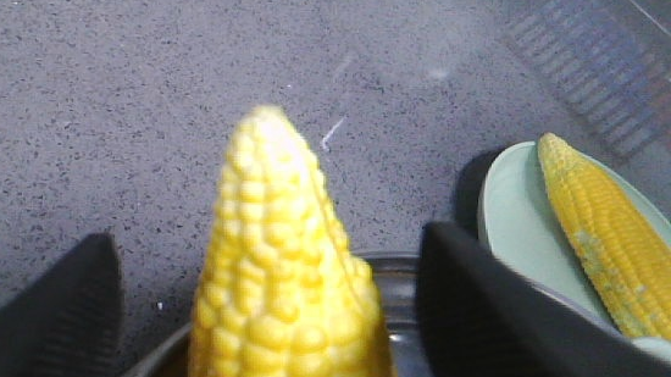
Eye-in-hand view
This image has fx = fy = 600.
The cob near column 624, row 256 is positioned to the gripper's right.
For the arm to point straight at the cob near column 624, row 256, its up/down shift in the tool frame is 145 mm down.
